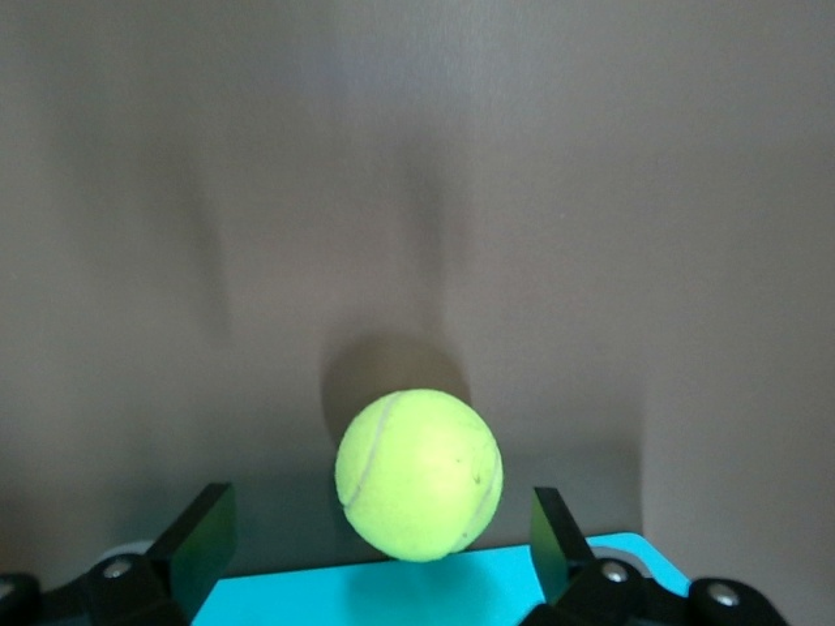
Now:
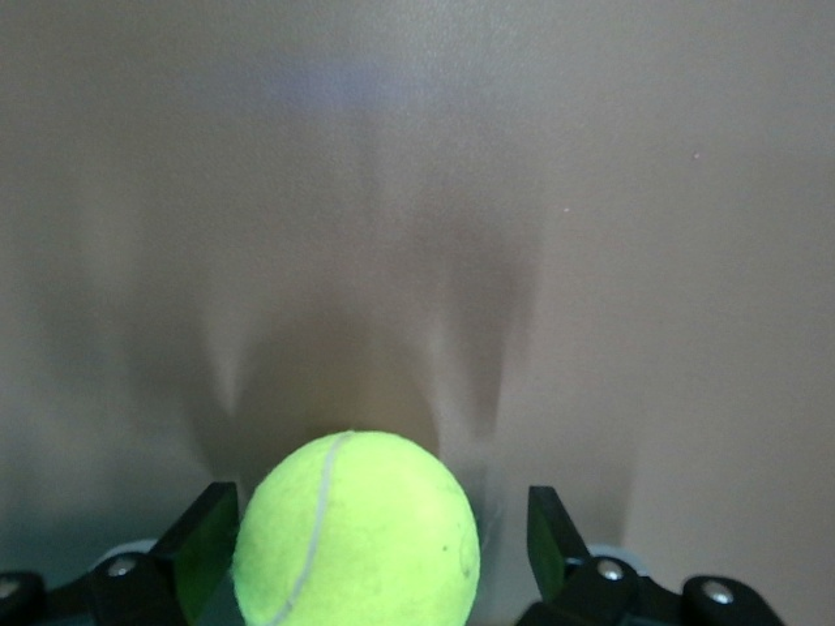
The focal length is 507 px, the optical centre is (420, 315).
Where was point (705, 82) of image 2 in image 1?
[655, 108]
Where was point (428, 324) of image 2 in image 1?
[469, 311]
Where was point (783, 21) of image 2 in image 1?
[710, 53]
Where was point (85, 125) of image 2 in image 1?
[230, 208]
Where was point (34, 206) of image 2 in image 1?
[204, 264]
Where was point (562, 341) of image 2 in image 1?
[571, 312]
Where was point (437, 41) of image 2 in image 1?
[452, 114]
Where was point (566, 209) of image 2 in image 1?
[561, 216]
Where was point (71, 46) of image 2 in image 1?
[219, 160]
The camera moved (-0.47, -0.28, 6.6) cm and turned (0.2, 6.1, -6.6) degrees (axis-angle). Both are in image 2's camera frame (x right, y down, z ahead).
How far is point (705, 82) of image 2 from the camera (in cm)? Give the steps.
Same point in image 1: (655, 108)
Lens distortion: small
Without the rotation = (655, 108) rotated by (-0.2, -6.1, 6.6) degrees = (613, 143)
Disparity in x = 613 - 705 = -92 px
Pixels from centre = 613 - 420 = 193 px
Depth = (focal length * move right - pixels from centre * move ahead) / disparity = (507 * (-0.47) - 193 * 6.6) / (-92) = (-238.29 - 1273.8) / (-92) = -1512.09 / (-92) = 16.4 cm
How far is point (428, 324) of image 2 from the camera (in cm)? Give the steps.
Same point in image 1: (469, 311)
Lens distortion: small
Without the rotation = (469, 311) rotated by (-0.2, -6.1, 6.6) degrees = (415, 315)
Disparity in x = 415 - 428 = -13 px
Pixels from centre = 415 - 420 = -5 px
Depth = (focal length * move right - pixels from centre * move ahead) / disparity = (507 * (-0.47) - (-5) * 6.6) / (-13) = (-238.29 - (-33)) / (-13) = -205.29 / (-13) = 15.8 cm
